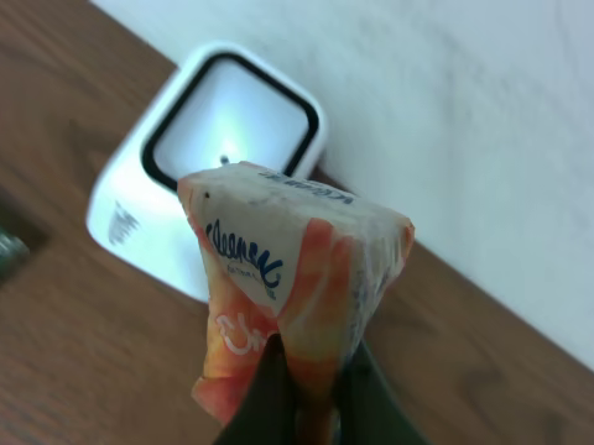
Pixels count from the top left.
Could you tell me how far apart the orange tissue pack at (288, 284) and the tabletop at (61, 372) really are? 7.1in
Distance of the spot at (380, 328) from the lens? 11.7in
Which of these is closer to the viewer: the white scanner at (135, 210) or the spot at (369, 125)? the white scanner at (135, 210)
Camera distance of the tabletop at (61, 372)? 7.9in
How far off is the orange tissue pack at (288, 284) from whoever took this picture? 3.1in
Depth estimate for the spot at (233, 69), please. 8.6in
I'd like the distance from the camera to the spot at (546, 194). 9.5in
